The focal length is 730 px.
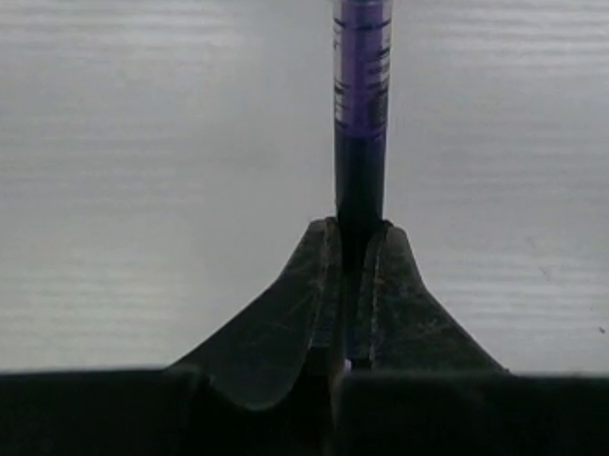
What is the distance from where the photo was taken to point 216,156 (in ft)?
0.795

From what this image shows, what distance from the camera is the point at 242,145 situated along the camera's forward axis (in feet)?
0.793

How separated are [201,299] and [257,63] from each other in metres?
0.082

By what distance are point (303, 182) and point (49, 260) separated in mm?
87

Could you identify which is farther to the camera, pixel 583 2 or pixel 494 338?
pixel 494 338

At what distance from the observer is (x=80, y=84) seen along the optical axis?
0.768ft

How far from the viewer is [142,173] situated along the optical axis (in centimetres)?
24.3

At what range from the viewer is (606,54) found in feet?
0.779

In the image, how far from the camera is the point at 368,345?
0.087 metres

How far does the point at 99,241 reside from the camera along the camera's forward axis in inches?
9.80

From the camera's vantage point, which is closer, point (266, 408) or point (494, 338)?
point (266, 408)

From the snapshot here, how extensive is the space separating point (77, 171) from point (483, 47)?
0.457 ft

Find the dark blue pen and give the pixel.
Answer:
[361,75]

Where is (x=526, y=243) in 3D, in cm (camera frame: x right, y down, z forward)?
(8.0, 0.6, 25.6)

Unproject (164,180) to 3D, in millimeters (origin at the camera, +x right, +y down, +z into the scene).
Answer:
(-45, -16, 244)

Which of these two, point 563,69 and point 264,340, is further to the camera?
point 563,69

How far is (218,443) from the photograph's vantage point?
44 millimetres

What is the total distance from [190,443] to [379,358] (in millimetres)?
45
